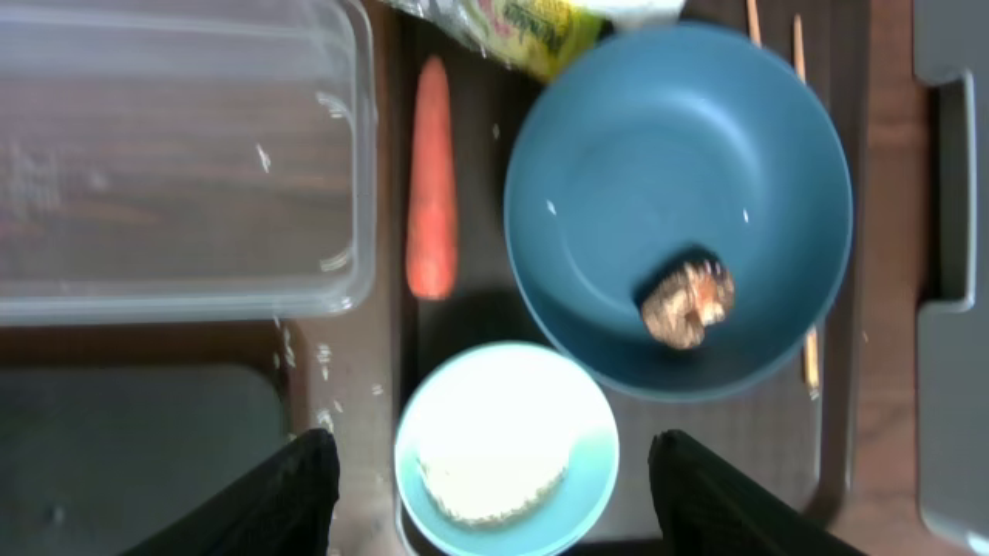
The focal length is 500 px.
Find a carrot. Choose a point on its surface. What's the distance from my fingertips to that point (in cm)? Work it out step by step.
Where the fingertips would meet: pixel (492, 455), depth ≈ 9.5 cm
Carrot: pixel (430, 254), depth ≈ 27.5 cm
Ahead = object depth − fingertip depth = 27.5 − 9.5 = 18.0 cm
Right of the fingertips ≈ -3.6 cm
Down from the fingertips ≈ -4.7 cm
Straight-line distance = √(ahead² + right² + down²) = √(18.0² + (-3.6)² + (-4.7)²) = 18.9 cm
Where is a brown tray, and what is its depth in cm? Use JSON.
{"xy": [778, 433], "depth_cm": 33.6}
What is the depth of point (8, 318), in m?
0.273
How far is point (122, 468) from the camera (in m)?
0.283
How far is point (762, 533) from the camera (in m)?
0.059
